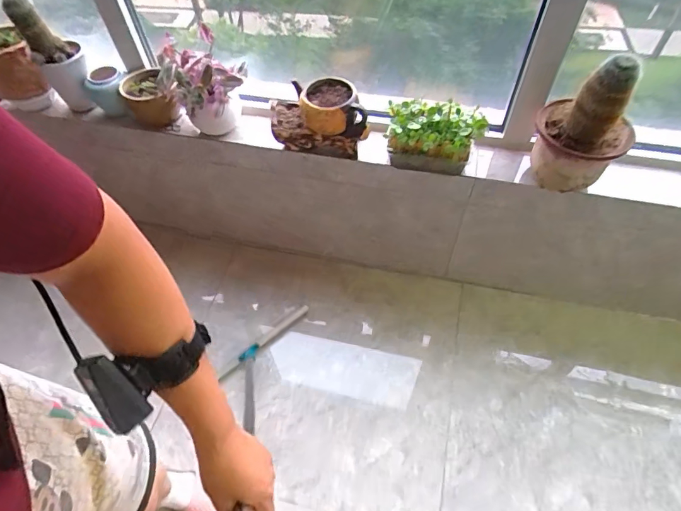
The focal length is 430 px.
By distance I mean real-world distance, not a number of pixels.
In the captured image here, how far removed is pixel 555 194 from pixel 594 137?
0.566ft

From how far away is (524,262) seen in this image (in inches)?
52.27

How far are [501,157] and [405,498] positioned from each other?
3.058 ft

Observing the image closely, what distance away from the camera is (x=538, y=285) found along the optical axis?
4.523 ft

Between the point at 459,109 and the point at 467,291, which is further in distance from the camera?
the point at 467,291

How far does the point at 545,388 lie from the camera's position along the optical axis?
1.25 meters

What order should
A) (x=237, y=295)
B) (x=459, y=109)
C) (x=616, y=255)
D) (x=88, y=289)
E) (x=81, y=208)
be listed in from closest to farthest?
(x=81, y=208), (x=88, y=289), (x=459, y=109), (x=616, y=255), (x=237, y=295)

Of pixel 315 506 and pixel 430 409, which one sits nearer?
pixel 315 506

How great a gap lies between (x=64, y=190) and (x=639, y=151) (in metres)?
1.28

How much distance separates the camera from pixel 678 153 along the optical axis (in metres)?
1.11

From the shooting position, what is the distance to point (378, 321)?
1.42 meters

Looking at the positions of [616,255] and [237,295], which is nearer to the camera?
[616,255]

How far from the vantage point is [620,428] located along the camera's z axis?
1.18 metres

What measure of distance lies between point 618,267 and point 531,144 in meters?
0.45

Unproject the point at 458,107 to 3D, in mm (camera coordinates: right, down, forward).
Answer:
(288, -362, 1061)

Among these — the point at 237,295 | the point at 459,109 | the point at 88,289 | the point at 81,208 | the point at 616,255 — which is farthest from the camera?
the point at 237,295

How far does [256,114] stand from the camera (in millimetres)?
1260

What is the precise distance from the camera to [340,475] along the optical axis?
1115 millimetres

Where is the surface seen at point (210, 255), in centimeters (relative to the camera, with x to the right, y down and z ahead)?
(-44.1, -0.1, 146.8)

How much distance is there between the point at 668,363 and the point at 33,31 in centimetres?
191.4

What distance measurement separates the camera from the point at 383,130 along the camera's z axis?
121.3cm

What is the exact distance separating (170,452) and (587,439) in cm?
111.7

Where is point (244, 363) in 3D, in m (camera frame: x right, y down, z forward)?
(-0.280, 0.315, 1.270)
